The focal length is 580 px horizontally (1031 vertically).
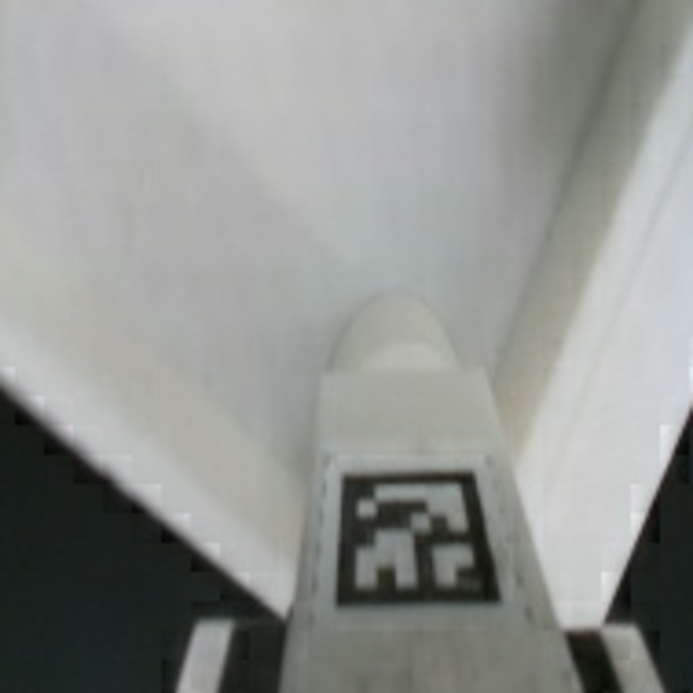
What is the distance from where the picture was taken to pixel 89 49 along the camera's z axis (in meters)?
0.126

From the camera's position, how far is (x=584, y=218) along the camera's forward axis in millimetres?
118

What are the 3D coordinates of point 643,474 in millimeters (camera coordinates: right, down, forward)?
(61, 15, 116)

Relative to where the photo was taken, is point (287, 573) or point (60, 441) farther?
point (60, 441)

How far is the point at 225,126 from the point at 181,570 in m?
0.063

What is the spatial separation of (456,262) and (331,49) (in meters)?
0.039

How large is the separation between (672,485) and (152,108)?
0.136 metres

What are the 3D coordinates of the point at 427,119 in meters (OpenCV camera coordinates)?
(0.018, -0.029, 0.129)

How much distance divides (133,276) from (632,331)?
0.349 ft

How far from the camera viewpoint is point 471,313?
136 mm

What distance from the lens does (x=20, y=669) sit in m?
0.151

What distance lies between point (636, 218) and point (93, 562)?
13.1 cm

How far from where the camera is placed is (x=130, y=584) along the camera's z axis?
148mm

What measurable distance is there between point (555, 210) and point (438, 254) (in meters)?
0.028

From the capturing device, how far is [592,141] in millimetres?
126

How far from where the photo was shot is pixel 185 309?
13.5cm

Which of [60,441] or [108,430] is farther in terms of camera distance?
[60,441]

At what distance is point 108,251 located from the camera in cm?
13.2

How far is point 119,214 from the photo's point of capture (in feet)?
0.431

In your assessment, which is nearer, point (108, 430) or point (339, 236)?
point (108, 430)

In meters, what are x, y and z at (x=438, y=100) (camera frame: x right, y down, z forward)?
(0.020, -0.031, 0.128)
